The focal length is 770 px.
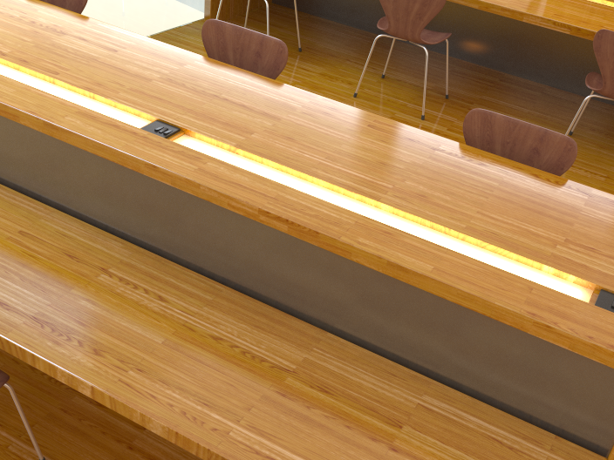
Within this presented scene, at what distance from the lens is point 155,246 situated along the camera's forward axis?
241cm

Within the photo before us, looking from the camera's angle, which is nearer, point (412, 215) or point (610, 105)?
point (412, 215)

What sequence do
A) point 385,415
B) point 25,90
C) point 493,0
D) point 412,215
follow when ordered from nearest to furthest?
point 385,415, point 412,215, point 25,90, point 493,0

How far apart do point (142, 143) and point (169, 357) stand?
2.21 feet

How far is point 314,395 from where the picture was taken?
197 centimetres

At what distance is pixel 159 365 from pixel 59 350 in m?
0.26

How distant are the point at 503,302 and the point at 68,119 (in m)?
1.42

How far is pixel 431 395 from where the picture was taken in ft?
6.58

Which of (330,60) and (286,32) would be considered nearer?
(330,60)

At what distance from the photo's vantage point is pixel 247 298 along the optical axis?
2.26 metres

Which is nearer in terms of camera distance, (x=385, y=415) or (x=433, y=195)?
(x=385, y=415)

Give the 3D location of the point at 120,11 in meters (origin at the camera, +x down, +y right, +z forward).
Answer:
(-1.22, -1.04, 4.40)

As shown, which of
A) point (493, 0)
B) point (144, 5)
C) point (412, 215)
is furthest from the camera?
point (144, 5)

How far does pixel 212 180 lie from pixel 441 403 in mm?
874

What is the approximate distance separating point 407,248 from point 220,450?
0.69 meters

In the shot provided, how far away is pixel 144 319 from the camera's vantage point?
7.05 feet

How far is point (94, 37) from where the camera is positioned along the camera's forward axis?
2.98 m

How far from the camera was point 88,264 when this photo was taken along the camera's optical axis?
91.5 inches

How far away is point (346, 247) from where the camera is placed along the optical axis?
6.59 feet

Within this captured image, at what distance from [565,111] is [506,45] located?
0.62 meters

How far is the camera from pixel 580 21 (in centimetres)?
384

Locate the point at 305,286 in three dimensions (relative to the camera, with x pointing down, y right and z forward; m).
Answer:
(0.16, 0.00, 2.16)

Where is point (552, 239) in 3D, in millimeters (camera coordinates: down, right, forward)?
(25, 680, 2114)
